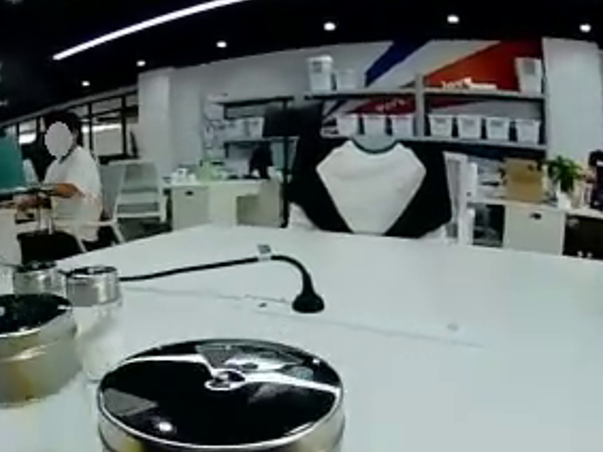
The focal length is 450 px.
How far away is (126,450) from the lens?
0.072m

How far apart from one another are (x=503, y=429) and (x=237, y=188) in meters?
3.682

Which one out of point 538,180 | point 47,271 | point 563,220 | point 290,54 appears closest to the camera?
point 47,271

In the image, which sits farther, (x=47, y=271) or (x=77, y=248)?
(x=77, y=248)

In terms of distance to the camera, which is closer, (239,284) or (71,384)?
(71,384)

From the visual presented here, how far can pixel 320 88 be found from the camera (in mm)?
5278

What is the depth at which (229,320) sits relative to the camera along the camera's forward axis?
1.542 feet

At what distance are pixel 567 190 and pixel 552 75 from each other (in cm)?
236.4

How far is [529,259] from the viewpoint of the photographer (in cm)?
85.7

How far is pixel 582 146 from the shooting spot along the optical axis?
4120mm

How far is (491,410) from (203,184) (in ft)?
11.324

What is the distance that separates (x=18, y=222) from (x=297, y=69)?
14.546ft

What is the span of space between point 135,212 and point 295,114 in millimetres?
1658

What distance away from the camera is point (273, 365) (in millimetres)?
99

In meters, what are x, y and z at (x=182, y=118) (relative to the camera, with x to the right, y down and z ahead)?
(-1.666, -1.584, 6.201)

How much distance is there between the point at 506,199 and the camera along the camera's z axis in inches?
104.64

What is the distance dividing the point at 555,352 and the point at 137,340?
1.380 feet

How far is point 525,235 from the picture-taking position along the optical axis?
2.455 metres

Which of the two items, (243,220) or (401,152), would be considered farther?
(243,220)

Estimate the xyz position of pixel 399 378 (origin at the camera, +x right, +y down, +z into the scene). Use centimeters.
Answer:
(8.3, 12.1, 34.6)

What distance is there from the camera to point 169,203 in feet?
12.258

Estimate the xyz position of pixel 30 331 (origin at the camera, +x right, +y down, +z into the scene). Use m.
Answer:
(-0.080, 0.030, 0.113)

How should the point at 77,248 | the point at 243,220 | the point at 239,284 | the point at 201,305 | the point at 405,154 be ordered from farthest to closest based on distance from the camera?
the point at 243,220
the point at 77,248
the point at 405,154
the point at 239,284
the point at 201,305
